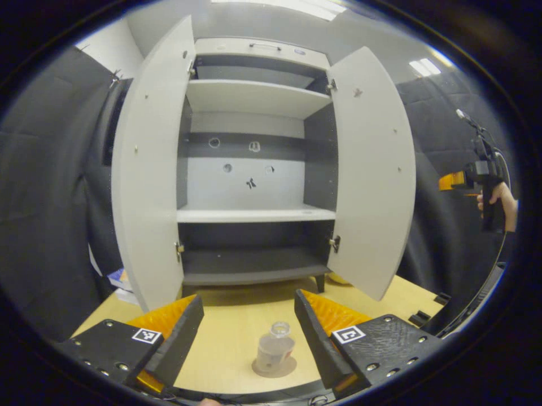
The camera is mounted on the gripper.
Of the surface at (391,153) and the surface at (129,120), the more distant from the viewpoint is the surface at (391,153).
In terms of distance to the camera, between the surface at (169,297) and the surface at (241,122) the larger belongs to the surface at (241,122).
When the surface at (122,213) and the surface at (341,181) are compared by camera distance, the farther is the surface at (341,181).
